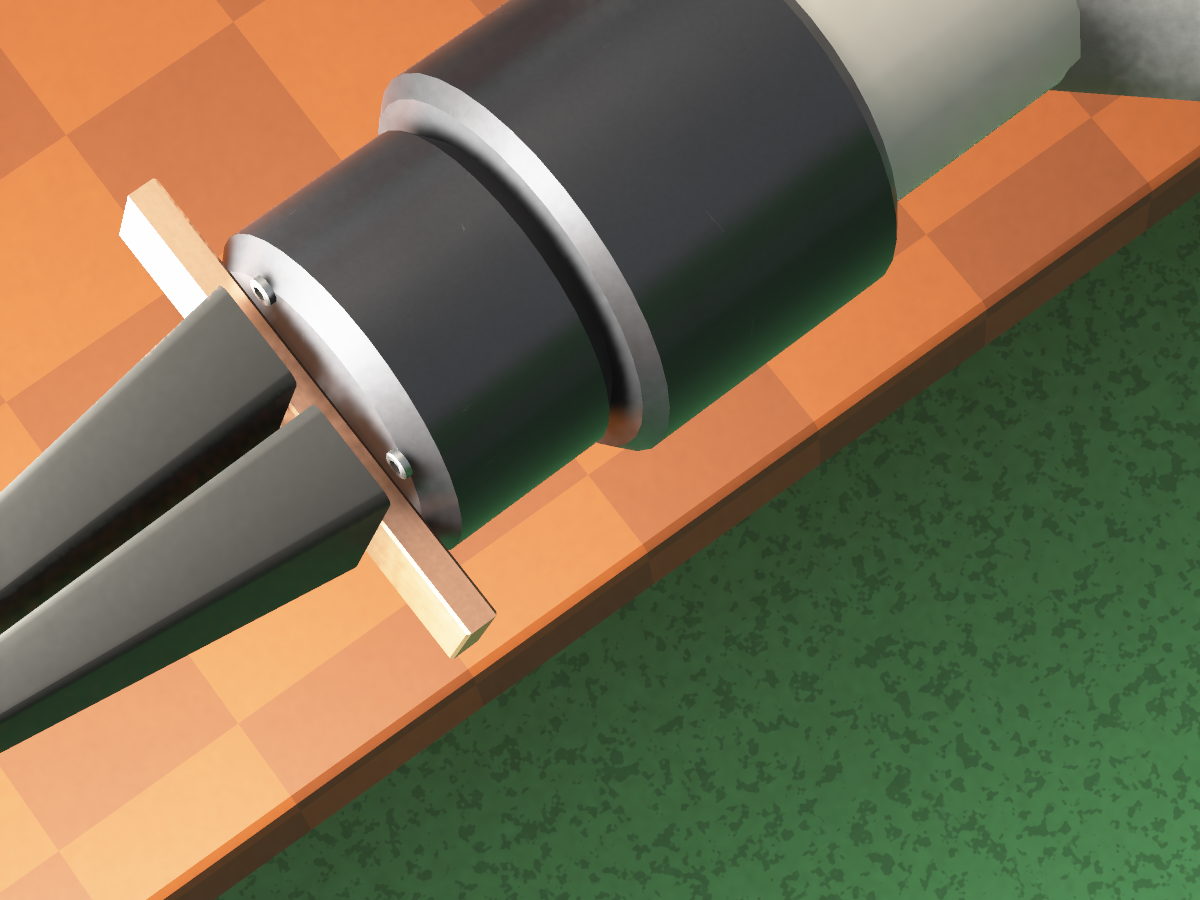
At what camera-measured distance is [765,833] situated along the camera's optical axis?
157.2cm

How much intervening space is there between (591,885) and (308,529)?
3.388ft

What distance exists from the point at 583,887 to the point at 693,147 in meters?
1.032

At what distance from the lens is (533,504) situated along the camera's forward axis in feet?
3.057

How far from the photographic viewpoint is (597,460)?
0.935 meters

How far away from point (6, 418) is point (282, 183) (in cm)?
9.5

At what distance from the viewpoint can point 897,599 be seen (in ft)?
5.259

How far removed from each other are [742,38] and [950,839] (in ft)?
3.374

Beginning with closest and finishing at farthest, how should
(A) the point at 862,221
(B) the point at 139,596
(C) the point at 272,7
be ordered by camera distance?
(B) the point at 139,596 → (A) the point at 862,221 → (C) the point at 272,7

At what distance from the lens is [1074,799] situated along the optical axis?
156.7 cm

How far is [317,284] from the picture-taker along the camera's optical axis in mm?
555

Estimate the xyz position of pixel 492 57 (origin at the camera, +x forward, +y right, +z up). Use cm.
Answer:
(57.2, -1.7, 6.1)

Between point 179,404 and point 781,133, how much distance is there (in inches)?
4.02

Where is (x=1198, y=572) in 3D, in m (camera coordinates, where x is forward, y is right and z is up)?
(1.597, 0.261, -0.053)

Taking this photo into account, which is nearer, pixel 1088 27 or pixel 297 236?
pixel 297 236

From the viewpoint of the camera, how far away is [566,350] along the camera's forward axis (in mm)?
564

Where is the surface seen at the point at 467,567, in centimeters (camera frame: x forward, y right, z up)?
(92.7, -3.3, -3.0)

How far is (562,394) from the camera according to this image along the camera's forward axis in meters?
0.567

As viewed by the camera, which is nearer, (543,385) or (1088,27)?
(543,385)

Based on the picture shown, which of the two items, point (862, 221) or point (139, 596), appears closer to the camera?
point (139, 596)

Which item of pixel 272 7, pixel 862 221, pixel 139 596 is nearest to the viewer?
pixel 139 596

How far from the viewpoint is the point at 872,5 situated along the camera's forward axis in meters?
0.587

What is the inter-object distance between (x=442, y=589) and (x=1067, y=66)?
0.142 metres
